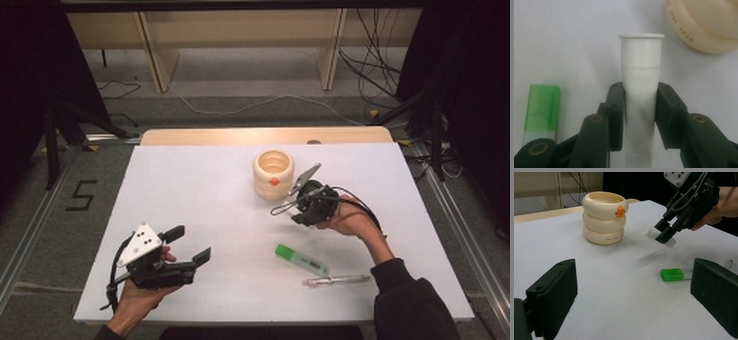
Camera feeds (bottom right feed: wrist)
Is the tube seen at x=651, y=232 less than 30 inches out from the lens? Yes
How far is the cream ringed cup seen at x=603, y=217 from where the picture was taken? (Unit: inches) The camera is 12.3 inches from the cream ringed cup seen at x=603, y=217.
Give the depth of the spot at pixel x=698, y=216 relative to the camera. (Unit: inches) The spot at pixel x=698, y=216 sits about 10.7 inches away.
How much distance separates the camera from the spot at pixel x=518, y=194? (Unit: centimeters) I'd say 137.8 centimeters.
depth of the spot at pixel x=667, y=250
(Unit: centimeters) I'd estimate 38.4 centimeters.
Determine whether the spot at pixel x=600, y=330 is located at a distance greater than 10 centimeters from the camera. Yes
